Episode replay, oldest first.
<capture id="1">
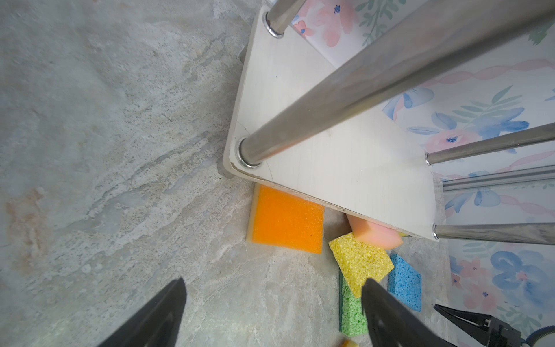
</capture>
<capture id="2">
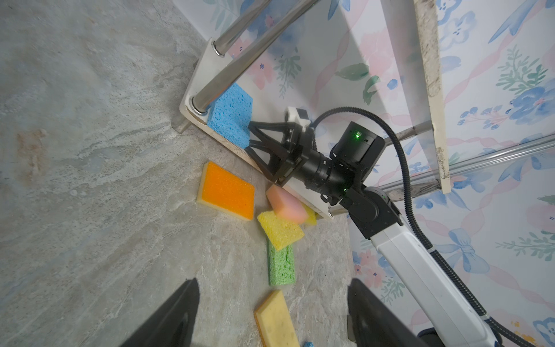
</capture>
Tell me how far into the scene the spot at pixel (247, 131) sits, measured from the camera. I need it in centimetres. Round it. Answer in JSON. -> {"result_cm": 36}
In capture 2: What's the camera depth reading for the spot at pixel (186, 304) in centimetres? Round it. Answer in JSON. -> {"result_cm": 8}
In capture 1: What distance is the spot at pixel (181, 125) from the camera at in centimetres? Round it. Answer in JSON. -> {"result_cm": 22}
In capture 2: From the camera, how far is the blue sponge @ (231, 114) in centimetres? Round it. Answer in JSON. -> {"result_cm": 34}
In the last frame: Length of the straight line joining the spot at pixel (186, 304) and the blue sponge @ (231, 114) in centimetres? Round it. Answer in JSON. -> {"result_cm": 30}
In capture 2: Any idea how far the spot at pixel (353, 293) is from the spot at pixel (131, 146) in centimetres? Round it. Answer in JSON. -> {"result_cm": 31}
